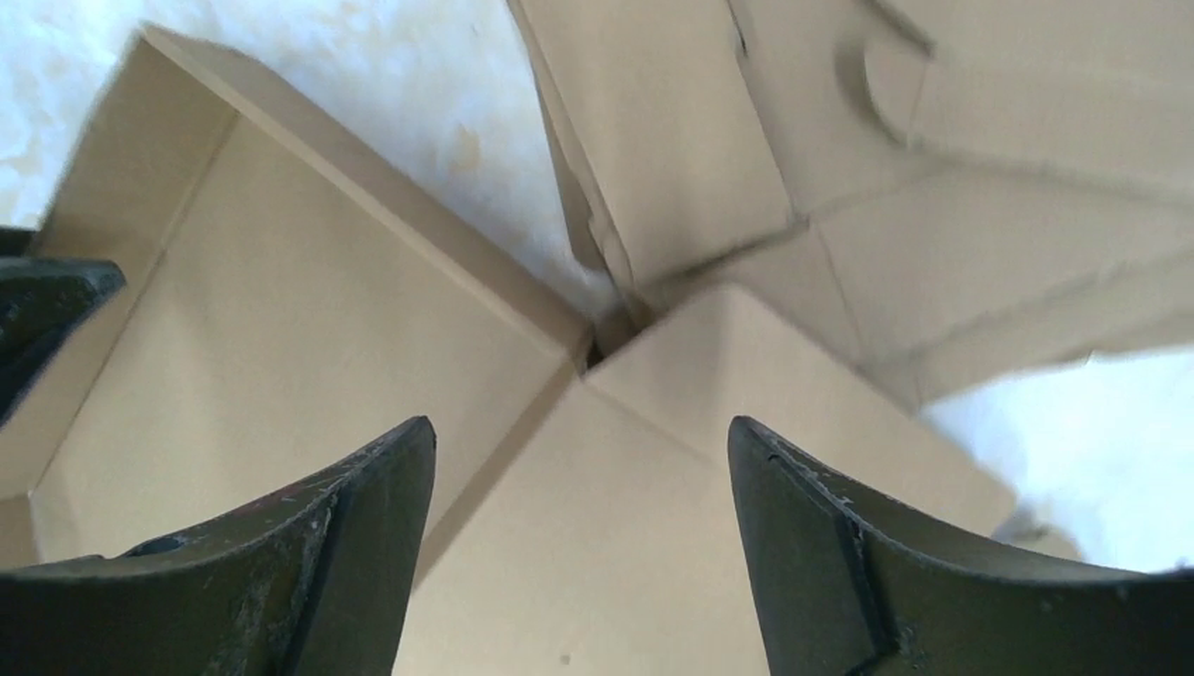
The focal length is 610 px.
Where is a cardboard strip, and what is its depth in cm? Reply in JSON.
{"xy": [1076, 126], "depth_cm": 19.5}
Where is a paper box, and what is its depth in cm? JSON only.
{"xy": [321, 316], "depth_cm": 28.0}
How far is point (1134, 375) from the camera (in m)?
0.238
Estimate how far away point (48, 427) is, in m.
0.303
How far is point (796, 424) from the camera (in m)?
0.235
